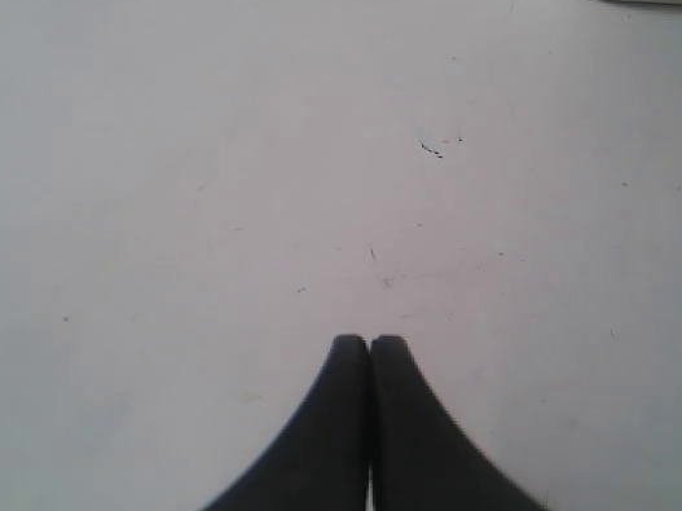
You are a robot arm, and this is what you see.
Give me the depth of the spot at (413,349). In cm, please.
Answer: Roughly 24.3 cm from the viewpoint.
closer to camera: the spot at (177,408) or the spot at (117,280)?
Answer: The spot at (177,408) is nearer.
Does the spot at (647,302) lie farther from the camera than the spot at (422,412)?
Answer: yes
please estimate depth for the spot at (64,312)
In cm, please.
Answer: The spot at (64,312) sits about 26.4 cm away.
I'd like the distance from the camera to the spot at (281,236). In cm, please.
Answer: About 28.1 cm from the camera.
Estimate the real-world distance between the spot at (177,408) and the spot at (281,236). In cm, please.
Answer: About 8.4 cm.
what's the real distance the spot at (413,349) to the spot at (647,302)
In cm, please.
Answer: Close to 9.5 cm.
